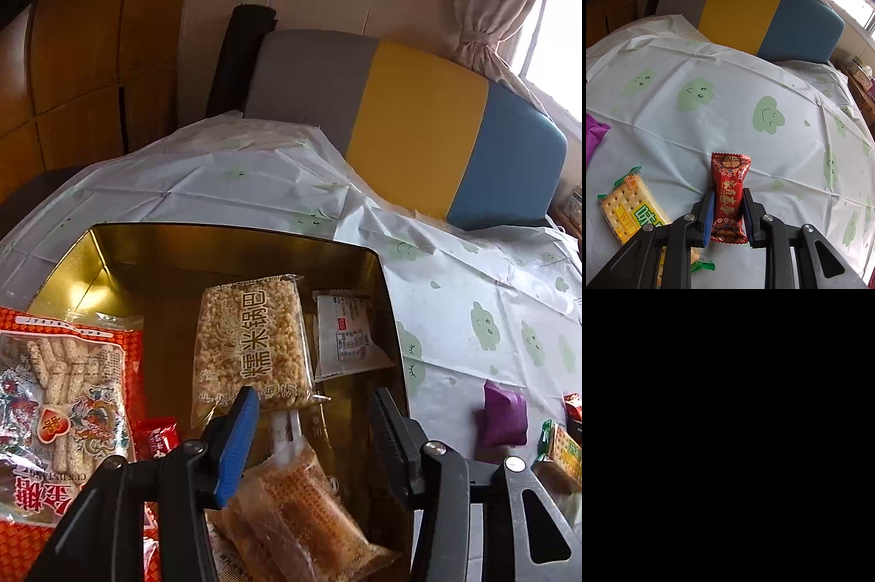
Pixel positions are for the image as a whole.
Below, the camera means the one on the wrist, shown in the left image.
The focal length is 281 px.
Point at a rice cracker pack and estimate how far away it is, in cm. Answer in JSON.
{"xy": [253, 343], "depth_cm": 17.4}
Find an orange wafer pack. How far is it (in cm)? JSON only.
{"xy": [297, 517], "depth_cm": 11.0}
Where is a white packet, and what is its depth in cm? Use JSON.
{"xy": [349, 336], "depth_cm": 19.2}
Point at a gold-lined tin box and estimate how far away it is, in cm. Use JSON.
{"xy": [233, 247], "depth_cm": 22.9}
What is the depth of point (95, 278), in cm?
22.1
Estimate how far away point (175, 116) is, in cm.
96.0
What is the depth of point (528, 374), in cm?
24.5
